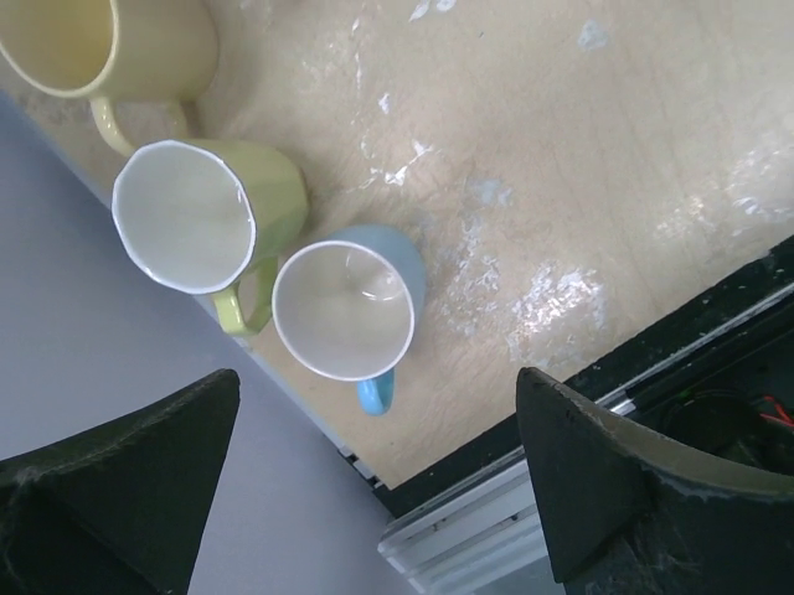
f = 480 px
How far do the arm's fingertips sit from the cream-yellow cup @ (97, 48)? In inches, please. 11.9
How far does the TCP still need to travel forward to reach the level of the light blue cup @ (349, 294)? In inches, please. 6.9
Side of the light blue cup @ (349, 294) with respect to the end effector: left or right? left
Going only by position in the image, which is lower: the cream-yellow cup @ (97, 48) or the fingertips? the fingertips
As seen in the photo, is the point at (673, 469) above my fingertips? no
